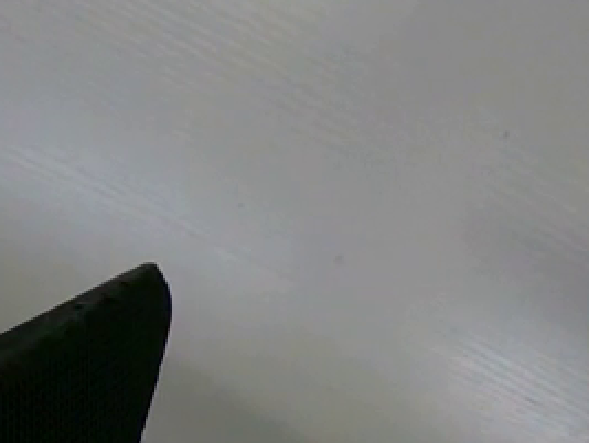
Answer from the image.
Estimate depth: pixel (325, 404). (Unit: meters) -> around 0.388 m
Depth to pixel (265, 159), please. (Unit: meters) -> around 0.370 m
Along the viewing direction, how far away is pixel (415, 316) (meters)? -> around 0.369 m
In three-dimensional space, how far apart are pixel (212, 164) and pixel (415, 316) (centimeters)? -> around 10.7 cm
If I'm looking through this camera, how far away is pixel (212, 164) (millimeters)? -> around 376 mm
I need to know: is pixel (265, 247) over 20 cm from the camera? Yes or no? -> yes
